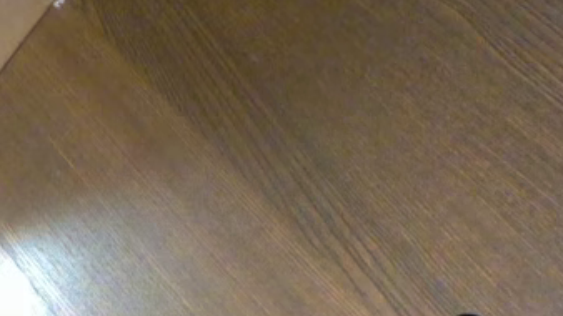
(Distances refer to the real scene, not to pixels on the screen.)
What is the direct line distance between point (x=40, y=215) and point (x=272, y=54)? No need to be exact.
~24 centimetres

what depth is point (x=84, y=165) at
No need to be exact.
~43 centimetres

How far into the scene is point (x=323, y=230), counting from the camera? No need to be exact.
~39 centimetres

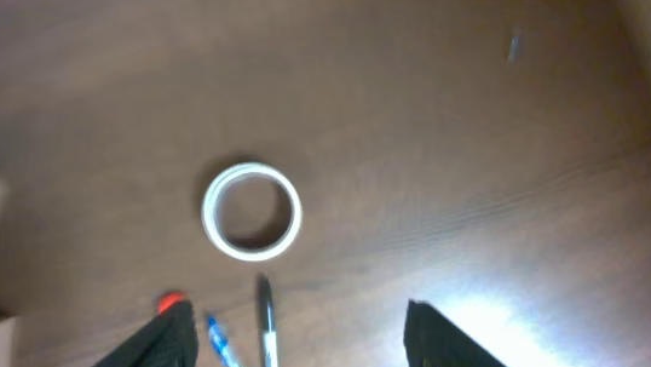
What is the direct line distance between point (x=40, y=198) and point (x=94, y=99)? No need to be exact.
~11 centimetres

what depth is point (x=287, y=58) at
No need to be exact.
~40 centimetres

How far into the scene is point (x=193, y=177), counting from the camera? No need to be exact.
~39 centimetres

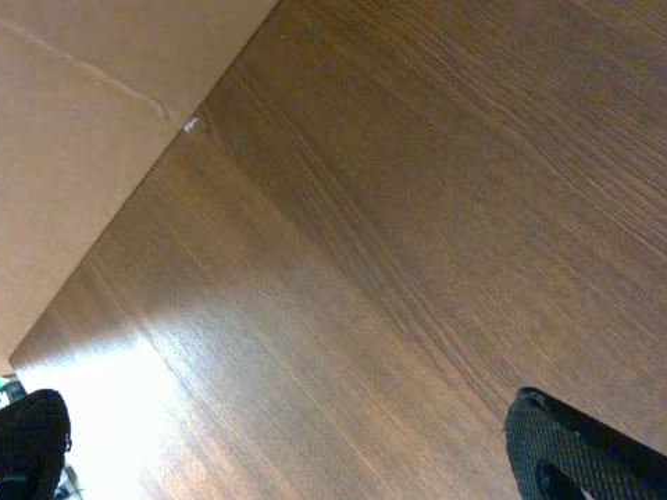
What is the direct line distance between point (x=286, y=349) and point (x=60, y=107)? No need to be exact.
~28 centimetres

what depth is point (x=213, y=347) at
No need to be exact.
~44 centimetres

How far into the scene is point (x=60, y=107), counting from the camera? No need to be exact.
~35 centimetres

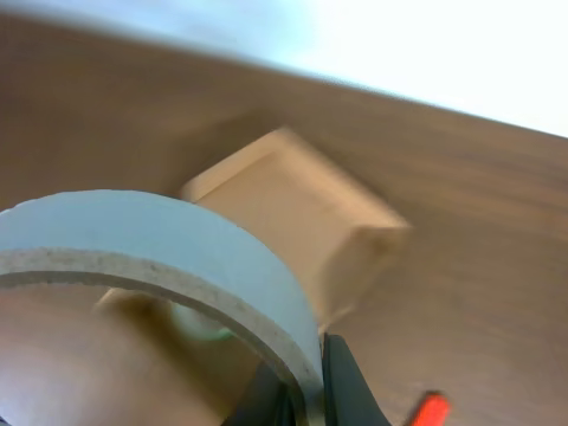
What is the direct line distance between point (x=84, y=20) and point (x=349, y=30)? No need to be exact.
~46 centimetres

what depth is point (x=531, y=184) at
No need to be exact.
~49 centimetres

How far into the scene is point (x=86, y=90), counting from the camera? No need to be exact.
~61 centimetres

